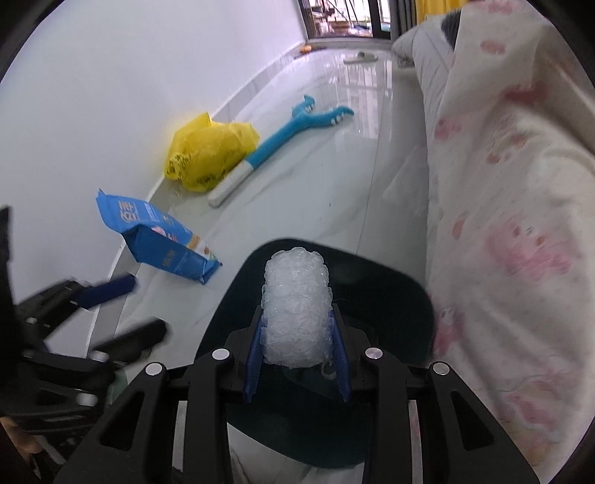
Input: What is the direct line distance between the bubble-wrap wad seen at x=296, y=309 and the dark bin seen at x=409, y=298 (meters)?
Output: 0.166 m.
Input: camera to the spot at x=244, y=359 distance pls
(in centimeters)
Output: 7.7 cm.
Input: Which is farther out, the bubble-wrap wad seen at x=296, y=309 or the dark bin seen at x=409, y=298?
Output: The dark bin.
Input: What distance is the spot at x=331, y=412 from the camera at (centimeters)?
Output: 36.0 cm.
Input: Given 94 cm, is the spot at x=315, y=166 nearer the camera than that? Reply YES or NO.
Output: YES.
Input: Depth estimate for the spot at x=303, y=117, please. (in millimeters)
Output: 765 mm.
